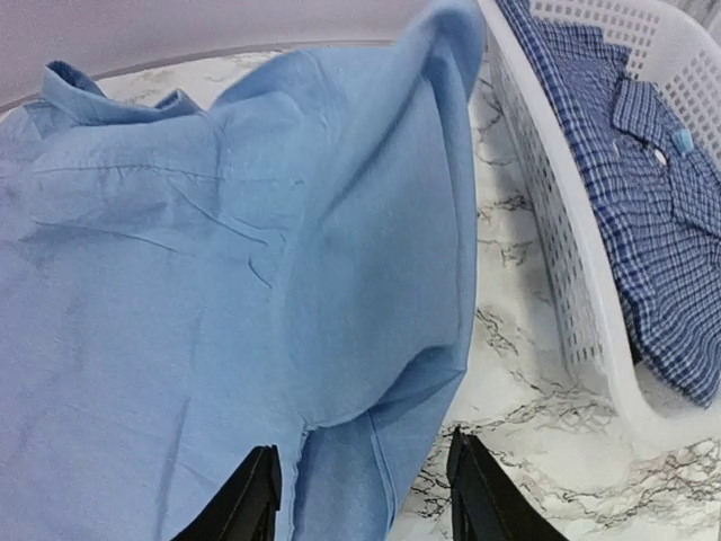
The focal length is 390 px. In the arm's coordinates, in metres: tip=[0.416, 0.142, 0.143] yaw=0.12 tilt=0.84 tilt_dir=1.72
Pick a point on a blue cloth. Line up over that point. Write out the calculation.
Blue cloth: at (241, 275)
Where the gripper would land: (363, 438)
Offset right in the image ≈ -0.078 m
Offset up in the image ≈ 0.103 m
Image right, in the arm's axes = (cos(yaw), sin(yaw)) = (cos(0.12), sin(0.12)) = (0.993, 0.120)
Image up, in the arm's axes = (-sin(yaw), cos(yaw)) = (-0.120, 0.993)
Move = offset right × image right + offset up × image up = -0.078 × (0.993, 0.120) + 0.103 × (-0.120, 0.993) = (-0.090, 0.093) m
New position = tip + move = (0.416, 0.142) + (-0.090, 0.093) = (0.326, 0.235) m
Distance to move = √((-0.090)² + 0.093²) = 0.129 m
Already lined up (within 0.02 m)? 0.129 ≥ 0.02, so no
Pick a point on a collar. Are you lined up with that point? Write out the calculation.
Collar: at (71, 90)
Where the gripper would land: (363, 438)
Offset right in the image ≈ -0.205 m
Offset up in the image ≈ 0.216 m
Image right, in the arm's axes = (cos(yaw), sin(yaw)) = (cos(0.12), sin(0.12)) = (0.993, 0.120)
Image up, in the arm's axes = (-sin(yaw), cos(yaw)) = (-0.120, 0.993)
Move = offset right × image right + offset up × image up = -0.205 × (0.993, 0.120) + 0.216 × (-0.120, 0.993) = (-0.229, 0.190) m
New position = tip + move = (0.416, 0.142) + (-0.229, 0.190) = (0.187, 0.332) m
Distance to move = √((-0.229)² + 0.190²) = 0.298 m
Lined up (within 0.02 m)? 0.298 ≥ 0.02, so no
